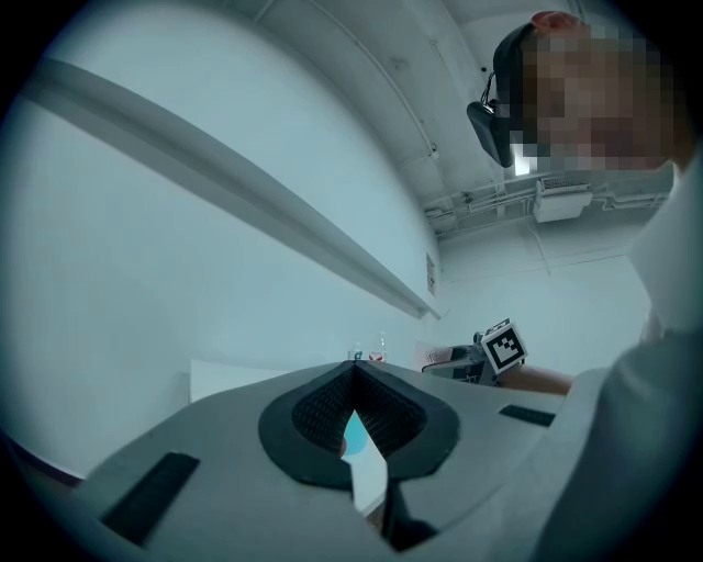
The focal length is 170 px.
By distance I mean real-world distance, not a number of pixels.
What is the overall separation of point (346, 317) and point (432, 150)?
6.612 ft

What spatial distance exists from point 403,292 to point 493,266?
1.92 metres

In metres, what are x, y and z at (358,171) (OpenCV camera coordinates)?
(0.058, -0.816, 1.118)

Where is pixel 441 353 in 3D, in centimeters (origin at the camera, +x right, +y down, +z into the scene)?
(20.2, 16.7, 32.9)

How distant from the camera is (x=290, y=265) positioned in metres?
0.80

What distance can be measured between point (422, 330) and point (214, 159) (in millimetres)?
2460

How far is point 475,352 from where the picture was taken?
255mm

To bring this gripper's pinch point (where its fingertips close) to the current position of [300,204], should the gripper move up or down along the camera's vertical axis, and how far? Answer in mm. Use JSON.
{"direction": "up", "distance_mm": 412}

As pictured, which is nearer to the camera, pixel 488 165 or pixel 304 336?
pixel 304 336

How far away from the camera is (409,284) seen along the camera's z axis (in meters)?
1.52

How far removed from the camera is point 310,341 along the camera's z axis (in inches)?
32.06

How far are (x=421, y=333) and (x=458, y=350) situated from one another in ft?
6.31

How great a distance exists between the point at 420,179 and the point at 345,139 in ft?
4.75

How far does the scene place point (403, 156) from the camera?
1.78 m

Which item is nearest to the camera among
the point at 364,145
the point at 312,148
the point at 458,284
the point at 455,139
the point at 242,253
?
the point at 242,253

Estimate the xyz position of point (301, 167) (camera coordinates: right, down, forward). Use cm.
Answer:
(-24.5, -56.0, 71.3)

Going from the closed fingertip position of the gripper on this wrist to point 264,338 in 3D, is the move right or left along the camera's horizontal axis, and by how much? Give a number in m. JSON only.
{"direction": "left", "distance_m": 0.379}

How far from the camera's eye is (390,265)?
1.26 meters

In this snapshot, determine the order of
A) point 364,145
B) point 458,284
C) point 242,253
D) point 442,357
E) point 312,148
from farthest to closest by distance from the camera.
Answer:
point 458,284
point 364,145
point 312,148
point 242,253
point 442,357

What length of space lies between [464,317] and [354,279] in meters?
2.14

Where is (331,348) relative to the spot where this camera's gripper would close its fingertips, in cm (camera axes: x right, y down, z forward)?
(-12.2, 34.1, 80.0)

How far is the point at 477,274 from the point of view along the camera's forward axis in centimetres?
235.0

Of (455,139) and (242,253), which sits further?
(455,139)

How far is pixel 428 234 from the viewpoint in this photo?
2462 mm

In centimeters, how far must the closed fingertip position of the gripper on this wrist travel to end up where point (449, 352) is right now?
32.0

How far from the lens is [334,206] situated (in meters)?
0.86
